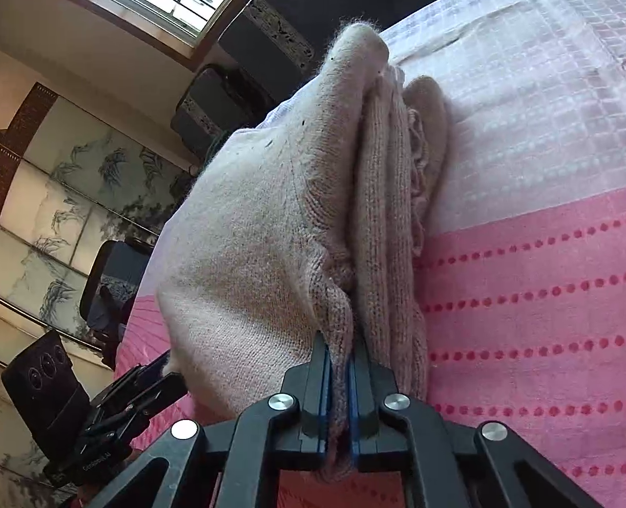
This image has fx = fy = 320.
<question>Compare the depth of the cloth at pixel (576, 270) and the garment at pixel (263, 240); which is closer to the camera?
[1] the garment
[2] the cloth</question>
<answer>[2]</answer>
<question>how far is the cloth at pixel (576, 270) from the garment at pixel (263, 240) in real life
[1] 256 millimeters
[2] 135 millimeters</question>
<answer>[2]</answer>
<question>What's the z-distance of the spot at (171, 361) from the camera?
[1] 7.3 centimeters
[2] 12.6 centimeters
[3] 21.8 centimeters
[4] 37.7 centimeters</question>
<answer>[3]</answer>
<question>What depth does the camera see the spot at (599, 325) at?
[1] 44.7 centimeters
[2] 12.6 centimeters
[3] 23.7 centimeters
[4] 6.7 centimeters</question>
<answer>[4]</answer>
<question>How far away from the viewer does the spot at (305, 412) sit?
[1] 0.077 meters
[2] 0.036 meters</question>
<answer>[1]</answer>
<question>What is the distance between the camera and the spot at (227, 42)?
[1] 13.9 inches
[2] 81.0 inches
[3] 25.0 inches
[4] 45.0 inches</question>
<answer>[4]</answer>
